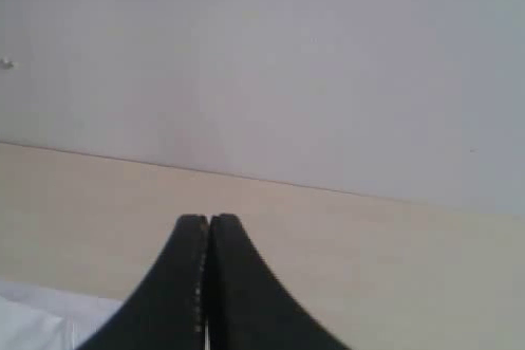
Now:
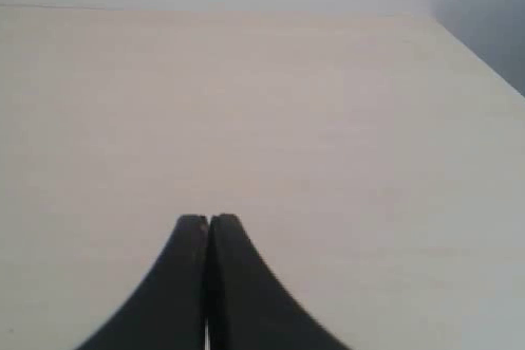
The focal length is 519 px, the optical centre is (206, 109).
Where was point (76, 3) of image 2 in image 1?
[326, 185]
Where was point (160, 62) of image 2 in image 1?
[425, 299]
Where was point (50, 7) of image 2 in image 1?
[298, 186]
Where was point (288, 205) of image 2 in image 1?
out of view
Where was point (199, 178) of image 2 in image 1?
out of view
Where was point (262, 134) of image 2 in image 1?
out of view
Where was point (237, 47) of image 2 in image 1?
[524, 285]
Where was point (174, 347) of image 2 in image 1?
on the gripper
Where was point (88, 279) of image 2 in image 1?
out of view
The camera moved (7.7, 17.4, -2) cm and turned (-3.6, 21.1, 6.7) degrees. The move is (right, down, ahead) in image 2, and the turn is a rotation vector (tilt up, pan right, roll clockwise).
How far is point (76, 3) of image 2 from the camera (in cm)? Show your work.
In image 1: (326, 185)
Lens distortion: small
Corrected for the turn = (326, 185) rotated by (3.6, -21.1, -6.7) degrees = (138, 148)
Shift in y = 148 - 3 = 145 px
Pixels from centre = 148 - 109 = 39 px
Depth = (focal length * move down - pixels from centre * move ahead) / shift = (519 * 17.4 - 39 * (-2)) / 145 = (9030.6 - (-78)) / 145 = 9108.6 / 145 = 62.8 cm
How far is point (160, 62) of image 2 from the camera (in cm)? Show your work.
In image 1: (425, 299)
Lens distortion: small
Corrected for the turn = (425, 299) rotated by (3.6, -21.1, -6.7) degrees = (237, 235)
Shift in y = 235 - 62 = 173 px
Pixels from centre = 235 - 109 = 126 px
Depth = (focal length * move down - pixels from centre * move ahead) / shift = (519 * 17.4 - 126 * (-2)) / 173 = (9030.6 - (-252)) / 173 = 9282.6 / 173 = 53.7 cm
